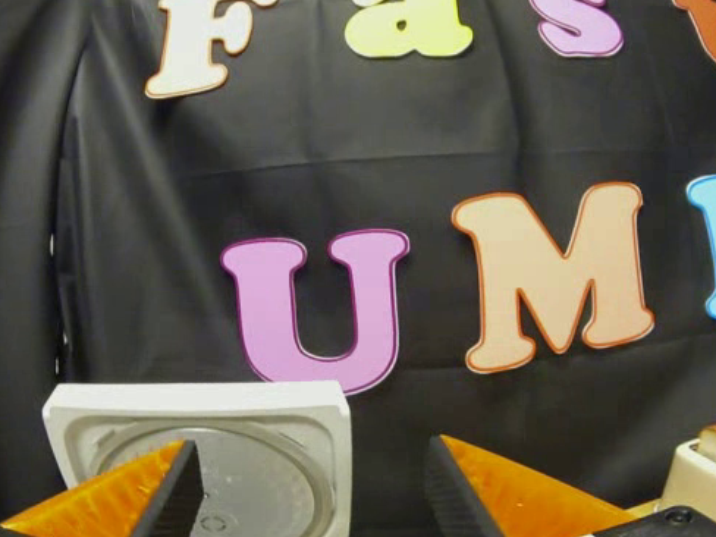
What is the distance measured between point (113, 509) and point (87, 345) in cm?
68.8

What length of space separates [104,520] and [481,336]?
621 mm

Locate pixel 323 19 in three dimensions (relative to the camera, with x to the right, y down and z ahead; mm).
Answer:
(-53, -509, 737)

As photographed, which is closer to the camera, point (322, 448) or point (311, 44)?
point (322, 448)

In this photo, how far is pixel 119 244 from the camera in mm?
706

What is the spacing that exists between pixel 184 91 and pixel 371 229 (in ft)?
1.48

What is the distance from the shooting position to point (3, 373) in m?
0.54

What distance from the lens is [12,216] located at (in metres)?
0.58

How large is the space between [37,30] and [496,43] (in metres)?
0.84

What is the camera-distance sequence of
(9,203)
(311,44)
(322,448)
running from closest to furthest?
1. (322,448)
2. (9,203)
3. (311,44)

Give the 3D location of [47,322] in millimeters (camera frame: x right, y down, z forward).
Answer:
(-491, 108, 629)

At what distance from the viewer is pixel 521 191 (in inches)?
26.29

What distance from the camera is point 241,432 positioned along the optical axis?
1.002 feet

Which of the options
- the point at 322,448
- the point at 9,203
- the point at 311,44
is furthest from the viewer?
the point at 311,44

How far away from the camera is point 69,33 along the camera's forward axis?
0.69 meters

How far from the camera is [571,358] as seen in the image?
0.66m

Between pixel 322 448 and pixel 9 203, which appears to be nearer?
pixel 322 448

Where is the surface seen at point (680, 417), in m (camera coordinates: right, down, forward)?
(0.570, 0.306, 0.647)

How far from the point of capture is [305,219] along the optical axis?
71.8cm

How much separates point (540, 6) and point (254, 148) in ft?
1.98

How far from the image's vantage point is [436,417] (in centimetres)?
67.2

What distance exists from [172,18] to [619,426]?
3.933 feet
